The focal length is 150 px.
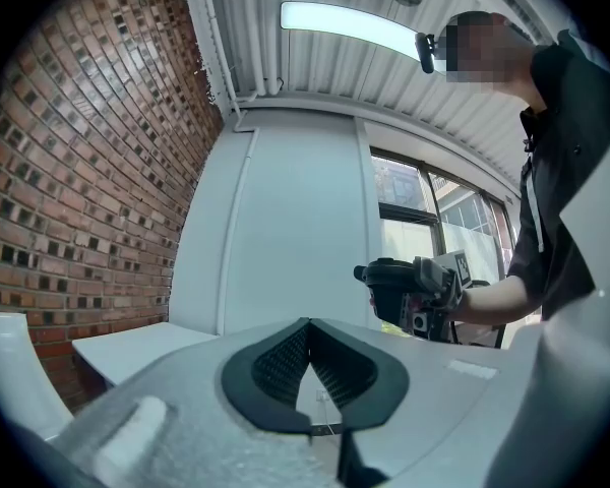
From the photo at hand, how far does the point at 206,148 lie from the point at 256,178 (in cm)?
55.5

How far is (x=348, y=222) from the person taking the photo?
1.011 metres

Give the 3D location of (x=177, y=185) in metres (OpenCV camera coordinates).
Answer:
(-0.834, -0.384, 0.802)

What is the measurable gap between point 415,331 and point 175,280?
4.002 feet

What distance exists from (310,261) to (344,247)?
236mm

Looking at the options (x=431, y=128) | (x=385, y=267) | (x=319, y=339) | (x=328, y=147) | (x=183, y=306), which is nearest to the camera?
(x=319, y=339)

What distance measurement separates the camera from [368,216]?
101.9 centimetres

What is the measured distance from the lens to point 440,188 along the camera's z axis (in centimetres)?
163.9

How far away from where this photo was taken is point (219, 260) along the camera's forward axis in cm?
88.2

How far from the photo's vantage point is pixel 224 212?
3.171ft

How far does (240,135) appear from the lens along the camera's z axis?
1.165m

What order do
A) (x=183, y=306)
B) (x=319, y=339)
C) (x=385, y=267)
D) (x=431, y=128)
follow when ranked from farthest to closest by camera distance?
1. (x=431, y=128)
2. (x=183, y=306)
3. (x=385, y=267)
4. (x=319, y=339)

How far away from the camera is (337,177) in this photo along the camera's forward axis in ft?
3.608

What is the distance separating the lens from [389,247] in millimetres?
1378

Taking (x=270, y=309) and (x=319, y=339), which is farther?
(x=270, y=309)

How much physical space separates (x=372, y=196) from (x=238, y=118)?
1.447 metres

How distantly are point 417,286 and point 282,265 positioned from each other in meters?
0.792

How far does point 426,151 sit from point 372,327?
7.091ft

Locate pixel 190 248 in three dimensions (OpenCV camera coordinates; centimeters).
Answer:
(-76.4, 3.0, 89.1)

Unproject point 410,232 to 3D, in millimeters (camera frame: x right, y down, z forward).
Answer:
(1114, -125, 1438)

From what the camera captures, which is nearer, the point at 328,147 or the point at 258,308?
the point at 258,308

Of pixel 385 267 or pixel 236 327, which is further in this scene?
pixel 236 327

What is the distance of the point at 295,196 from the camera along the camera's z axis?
1.029 metres
